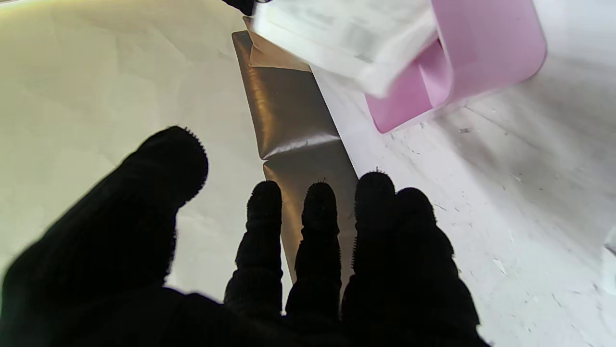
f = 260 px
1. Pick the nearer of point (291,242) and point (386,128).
point (386,128)
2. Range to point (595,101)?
about 5 inches
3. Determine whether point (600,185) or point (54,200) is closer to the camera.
point (600,185)
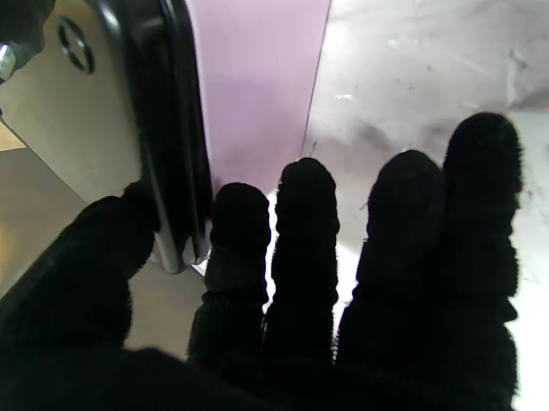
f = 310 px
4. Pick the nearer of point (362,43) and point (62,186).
point (362,43)
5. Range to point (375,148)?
about 5 inches
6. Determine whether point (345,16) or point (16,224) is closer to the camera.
point (345,16)
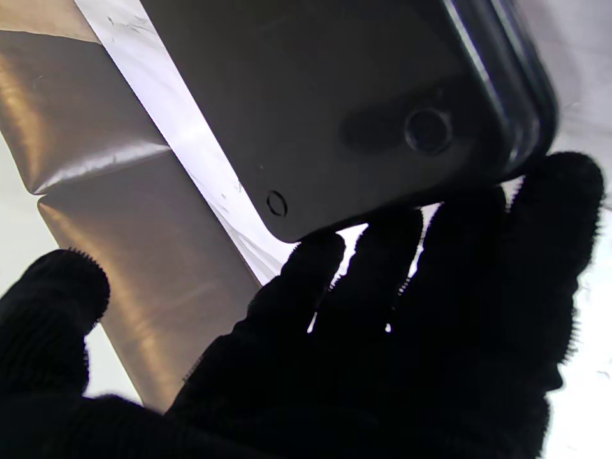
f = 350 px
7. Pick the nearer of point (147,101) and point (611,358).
point (611,358)
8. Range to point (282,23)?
about 5 inches
